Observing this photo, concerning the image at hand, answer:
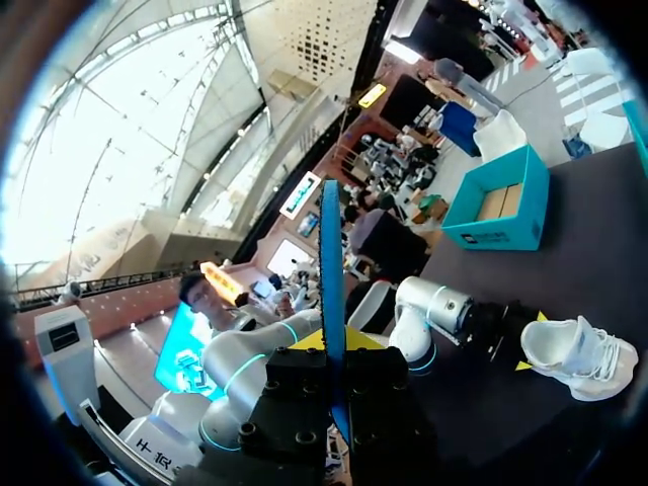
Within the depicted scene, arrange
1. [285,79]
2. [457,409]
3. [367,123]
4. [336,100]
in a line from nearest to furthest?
[457,409] → [285,79] → [336,100] → [367,123]

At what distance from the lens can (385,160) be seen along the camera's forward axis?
173.19 inches

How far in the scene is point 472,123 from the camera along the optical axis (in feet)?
7.268

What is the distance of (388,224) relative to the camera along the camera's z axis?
1.862 meters

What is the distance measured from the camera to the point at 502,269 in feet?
1.613

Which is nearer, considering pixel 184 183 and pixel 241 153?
pixel 184 183

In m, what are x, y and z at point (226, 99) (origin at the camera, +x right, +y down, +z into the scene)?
(-2.641, -3.537, 3.612)

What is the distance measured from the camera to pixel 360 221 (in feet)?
6.878

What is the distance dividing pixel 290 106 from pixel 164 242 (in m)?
5.334

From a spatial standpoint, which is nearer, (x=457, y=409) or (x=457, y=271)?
(x=457, y=409)

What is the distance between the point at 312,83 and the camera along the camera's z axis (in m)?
4.977

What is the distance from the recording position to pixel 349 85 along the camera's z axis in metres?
4.964

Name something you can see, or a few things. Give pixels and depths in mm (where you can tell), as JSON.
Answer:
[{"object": "shoe", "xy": [577, 349]}, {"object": "insole", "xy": [332, 293], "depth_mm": 84}]

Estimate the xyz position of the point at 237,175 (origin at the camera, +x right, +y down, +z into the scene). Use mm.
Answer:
(-3156, -2308, 5900)

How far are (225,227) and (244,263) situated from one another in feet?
4.684

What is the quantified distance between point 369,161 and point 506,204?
4.721 metres

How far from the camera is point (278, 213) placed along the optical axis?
7218 mm

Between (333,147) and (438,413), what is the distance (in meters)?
7.755
